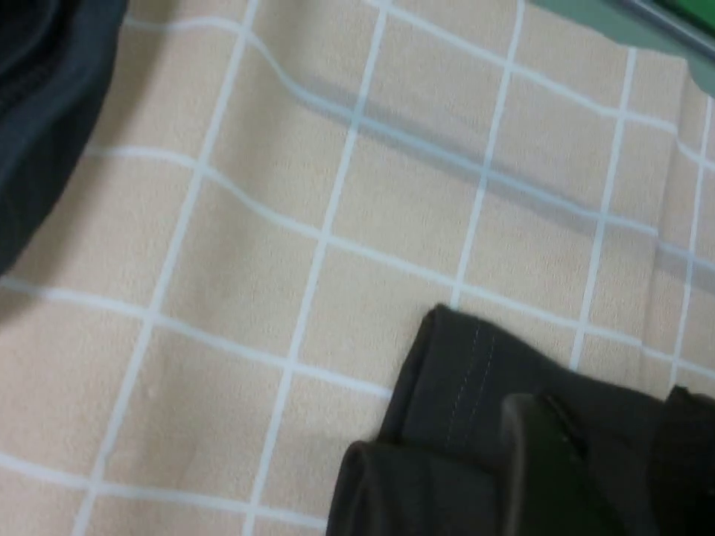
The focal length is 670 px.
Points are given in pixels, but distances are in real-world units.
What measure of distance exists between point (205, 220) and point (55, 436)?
7.1 cm

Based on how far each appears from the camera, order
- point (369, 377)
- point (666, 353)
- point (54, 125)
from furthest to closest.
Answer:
point (666, 353), point (369, 377), point (54, 125)

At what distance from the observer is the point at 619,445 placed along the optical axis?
0.233 m

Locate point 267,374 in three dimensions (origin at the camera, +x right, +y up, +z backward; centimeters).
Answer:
(-2.7, -3.2, -20.2)

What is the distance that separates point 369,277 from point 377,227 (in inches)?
0.68

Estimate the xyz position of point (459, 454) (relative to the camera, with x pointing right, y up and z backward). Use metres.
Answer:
(0.032, -0.059, -0.212)

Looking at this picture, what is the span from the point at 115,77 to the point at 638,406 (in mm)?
201

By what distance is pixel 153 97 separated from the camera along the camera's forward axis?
193mm

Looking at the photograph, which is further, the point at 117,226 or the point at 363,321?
the point at 363,321

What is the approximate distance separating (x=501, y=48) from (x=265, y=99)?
95 mm

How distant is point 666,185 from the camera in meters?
0.271

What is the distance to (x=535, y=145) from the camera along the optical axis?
25.1 centimetres

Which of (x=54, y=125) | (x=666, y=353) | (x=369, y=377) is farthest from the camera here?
(x=666, y=353)

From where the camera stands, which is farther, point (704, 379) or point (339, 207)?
point (704, 379)

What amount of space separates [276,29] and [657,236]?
0.535ft

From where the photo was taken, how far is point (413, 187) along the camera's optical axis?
0.756 ft

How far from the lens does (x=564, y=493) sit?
0.288 ft

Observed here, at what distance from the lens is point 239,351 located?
200mm

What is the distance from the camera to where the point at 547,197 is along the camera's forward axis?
24.9cm

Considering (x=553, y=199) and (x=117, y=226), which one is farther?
(x=553, y=199)

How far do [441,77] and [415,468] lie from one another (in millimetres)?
135

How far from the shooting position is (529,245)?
243 mm

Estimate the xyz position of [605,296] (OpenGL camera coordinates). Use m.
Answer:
(0.091, -0.011, -0.247)
